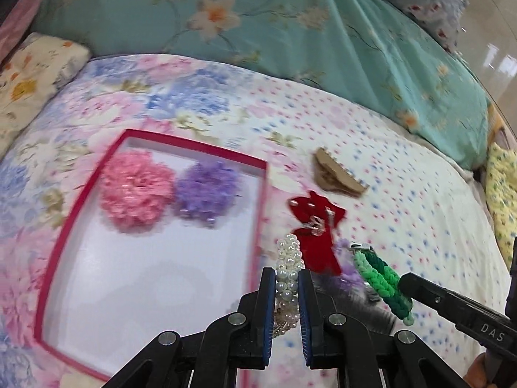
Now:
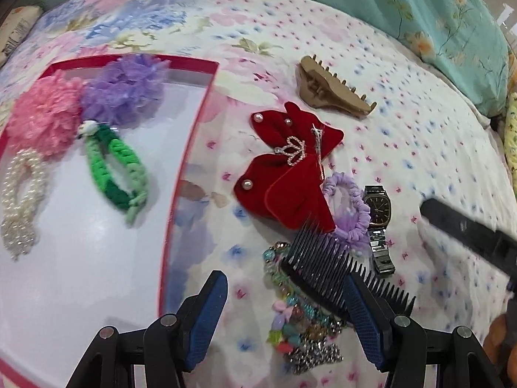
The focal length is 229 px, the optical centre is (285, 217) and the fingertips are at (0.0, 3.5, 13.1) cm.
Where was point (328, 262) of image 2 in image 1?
[338, 293]
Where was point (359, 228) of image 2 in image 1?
[357, 273]
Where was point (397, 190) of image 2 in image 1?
[383, 248]
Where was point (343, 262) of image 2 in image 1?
[346, 294]
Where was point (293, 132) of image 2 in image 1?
[315, 212]
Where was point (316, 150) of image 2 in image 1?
[329, 225]
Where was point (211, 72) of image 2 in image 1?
[261, 168]
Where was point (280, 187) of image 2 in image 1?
[310, 250]
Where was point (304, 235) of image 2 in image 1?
[324, 278]
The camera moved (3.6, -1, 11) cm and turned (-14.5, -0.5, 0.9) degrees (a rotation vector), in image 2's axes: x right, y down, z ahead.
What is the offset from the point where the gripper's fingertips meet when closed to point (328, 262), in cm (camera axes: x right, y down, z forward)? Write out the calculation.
In image 1: (338, 293)
Lens distortion: too large to triangulate
Estimated depth ≈ 15.8 cm
Right of the camera ≈ 3.1 cm
Down from the camera ≈ 3.2 cm
Offset = (right, down, depth) - fingertips = (3.1, 3.2, 15.8) - (0.0, 3.5, 13.1) = (3.1, -0.3, 2.7) cm
Between the fingers? no
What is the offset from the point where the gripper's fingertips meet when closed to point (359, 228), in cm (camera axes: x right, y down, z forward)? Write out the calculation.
In image 1: (357, 273)
Lens distortion: too large to triangulate
Estimated depth ≈ 18.2 cm
Right of the camera ≈ 6.2 cm
Down from the camera ≈ 0.9 cm
Offset = (right, down, depth) - fingertips = (6.2, 0.9, 18.2) - (0.0, 3.5, 13.1) = (6.2, -2.6, 5.1) cm
Between the fingers? no
